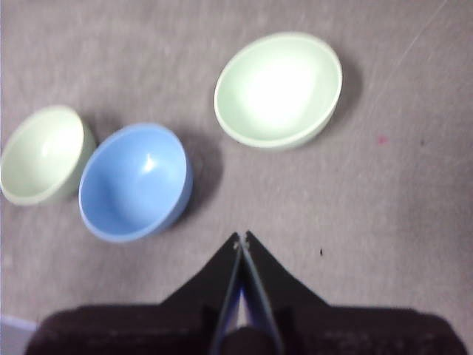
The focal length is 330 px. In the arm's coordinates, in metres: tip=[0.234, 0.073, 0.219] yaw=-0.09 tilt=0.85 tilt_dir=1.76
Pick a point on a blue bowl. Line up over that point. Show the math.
Blue bowl: at (135, 181)
Spot straight below the gripper: (307, 295)
Gap right in the picture ~ -0.209 m
Gap up in the picture ~ 0.143 m
Picture right, in the arm's axes = (cos(yaw), sin(yaw)) = (cos(-0.09), sin(-0.09)) = (0.996, -0.090)
Picture up, in the arm's axes = (-sin(yaw), cos(yaw)) = (0.090, 0.996)
Move = gap right * picture right + gap up * picture up = -0.209 * (0.996, -0.090) + 0.143 * (0.090, 0.996) = (-0.195, 0.161) m
Goal = tip + move = (0.234, 0.073) + (-0.195, 0.161) = (0.039, 0.234) m
Distance to move = sqrt((-0.195)**2 + 0.161**2) = 0.253 m
Lined up before moving (within 0.02 m)? 0.253 >= 0.02, so no
